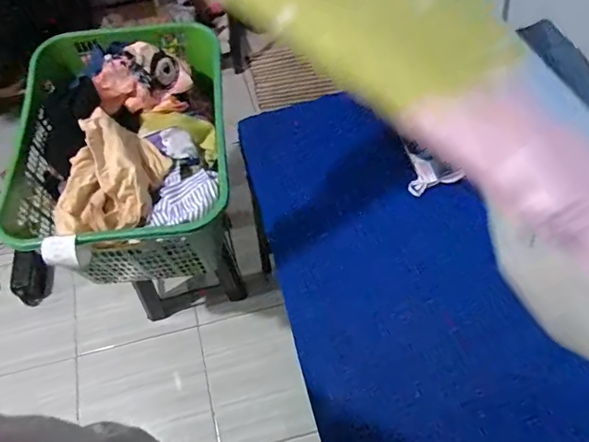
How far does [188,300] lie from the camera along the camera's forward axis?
147.2cm

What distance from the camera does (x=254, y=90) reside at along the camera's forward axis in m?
2.072

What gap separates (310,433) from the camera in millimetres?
1293

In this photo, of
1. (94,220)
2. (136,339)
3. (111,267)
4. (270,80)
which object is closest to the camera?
(94,220)

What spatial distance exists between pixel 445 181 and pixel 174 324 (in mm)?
1013

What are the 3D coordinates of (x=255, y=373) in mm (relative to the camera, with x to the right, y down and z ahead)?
(-122, 478, 1399)

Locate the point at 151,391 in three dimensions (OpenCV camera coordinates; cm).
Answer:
(-45.0, 53.8, 138.5)

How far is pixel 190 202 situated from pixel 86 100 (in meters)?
0.383

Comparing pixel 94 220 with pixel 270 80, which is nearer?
pixel 94 220

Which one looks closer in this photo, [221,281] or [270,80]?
[221,281]

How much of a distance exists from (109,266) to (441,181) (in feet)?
2.229

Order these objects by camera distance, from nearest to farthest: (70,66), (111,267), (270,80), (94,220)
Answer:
(94,220) < (111,267) < (70,66) < (270,80)

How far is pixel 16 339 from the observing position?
1458 mm

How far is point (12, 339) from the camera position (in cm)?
145.8

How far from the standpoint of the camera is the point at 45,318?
1.469m

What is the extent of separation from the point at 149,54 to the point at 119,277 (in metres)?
0.498

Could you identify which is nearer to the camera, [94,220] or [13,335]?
[94,220]

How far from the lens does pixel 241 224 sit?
58.29 inches

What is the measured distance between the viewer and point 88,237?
0.759 m

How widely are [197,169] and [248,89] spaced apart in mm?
1264

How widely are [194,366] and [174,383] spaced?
78mm

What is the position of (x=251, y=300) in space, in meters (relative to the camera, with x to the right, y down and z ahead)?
(-0.141, 0.262, 1.467)

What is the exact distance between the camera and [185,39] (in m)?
1.032
